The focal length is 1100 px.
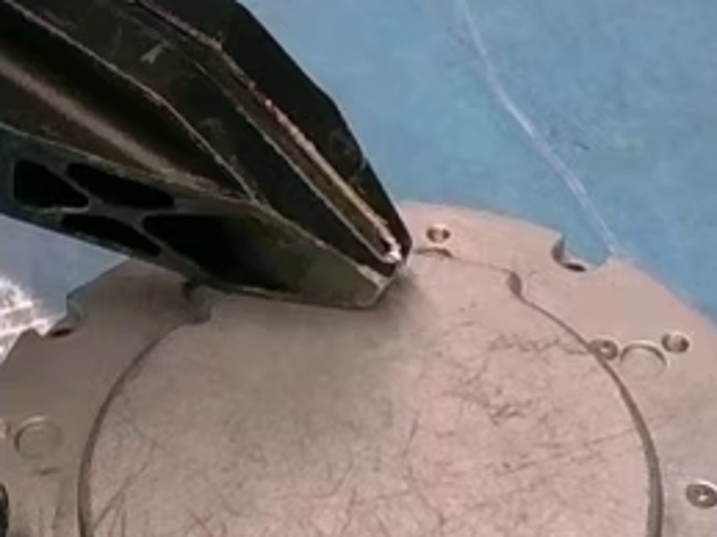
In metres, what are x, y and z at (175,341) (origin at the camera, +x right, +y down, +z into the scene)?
(-0.019, 0.008, 0.110)

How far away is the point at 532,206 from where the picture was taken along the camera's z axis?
20.1 centimetres

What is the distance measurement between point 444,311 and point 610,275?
2.4cm

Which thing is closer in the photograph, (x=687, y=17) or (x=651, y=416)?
(x=651, y=416)

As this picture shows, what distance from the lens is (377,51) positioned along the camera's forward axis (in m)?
0.24

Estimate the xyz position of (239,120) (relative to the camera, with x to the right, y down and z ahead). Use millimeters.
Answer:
(-12, -14, 109)

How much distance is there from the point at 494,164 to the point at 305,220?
0.10 metres

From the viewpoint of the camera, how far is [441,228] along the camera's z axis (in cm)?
13.0

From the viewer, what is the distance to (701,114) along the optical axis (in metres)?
0.22

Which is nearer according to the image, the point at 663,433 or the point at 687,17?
the point at 663,433

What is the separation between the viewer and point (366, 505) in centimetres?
9.6

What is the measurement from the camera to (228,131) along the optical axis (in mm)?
108

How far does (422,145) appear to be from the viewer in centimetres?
21.3

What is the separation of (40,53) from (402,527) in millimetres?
56

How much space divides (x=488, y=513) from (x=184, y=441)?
28 millimetres

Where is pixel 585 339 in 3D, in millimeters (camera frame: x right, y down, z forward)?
(24, 8, 119)

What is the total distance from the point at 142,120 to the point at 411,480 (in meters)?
0.04

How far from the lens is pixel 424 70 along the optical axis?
23.2cm

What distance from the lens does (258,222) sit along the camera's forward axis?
0.11m
